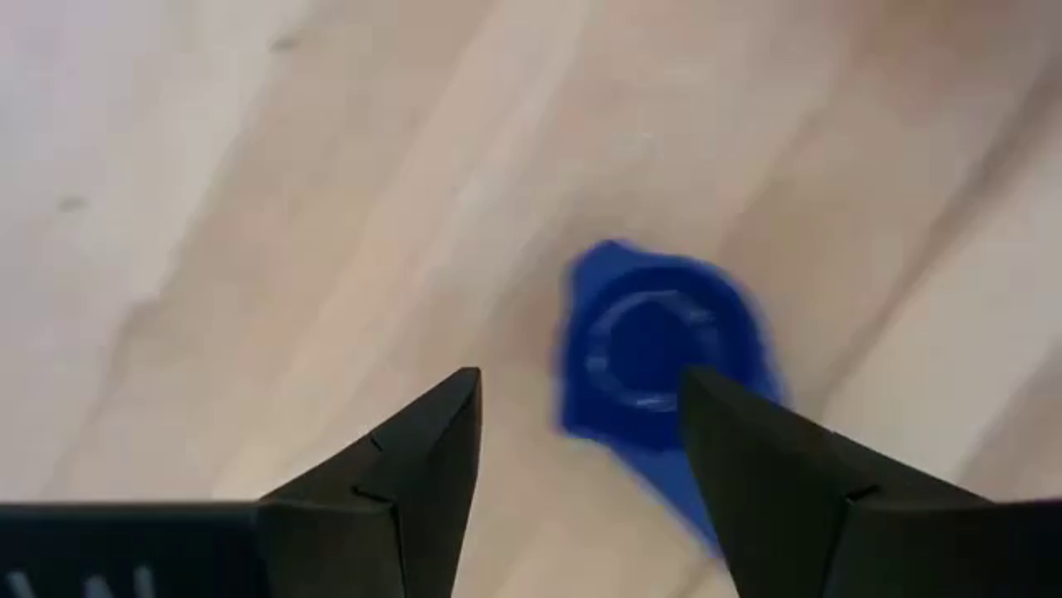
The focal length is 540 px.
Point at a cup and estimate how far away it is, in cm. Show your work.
Position in the image: (654, 352)
Opposite edges: (624, 463), (705, 264)
Size in the image = sqrt((705 - 624)^2 + (463 - 264)^2) = 215 px
Real size: about 5.5 cm
Depth = focal length * real size / size in the image = 540 * 5.5 / 215 = 13.8 cm
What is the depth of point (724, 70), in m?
0.15
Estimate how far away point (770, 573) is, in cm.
7.4
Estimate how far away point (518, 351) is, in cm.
16.1
